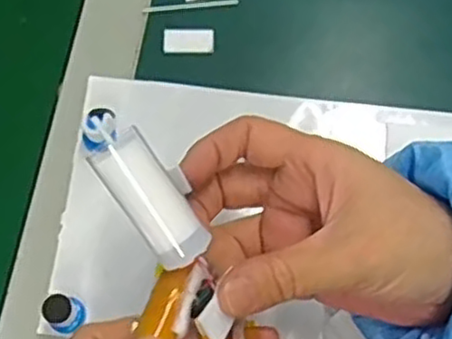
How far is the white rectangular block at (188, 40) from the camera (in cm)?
42.2
